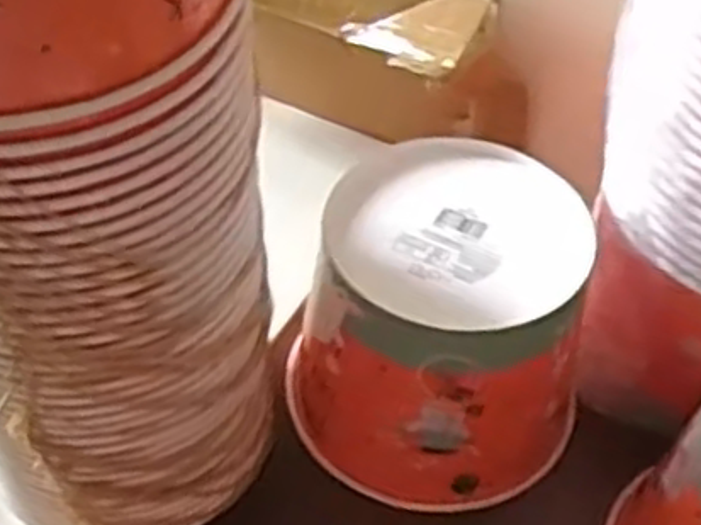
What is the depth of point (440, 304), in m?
0.500
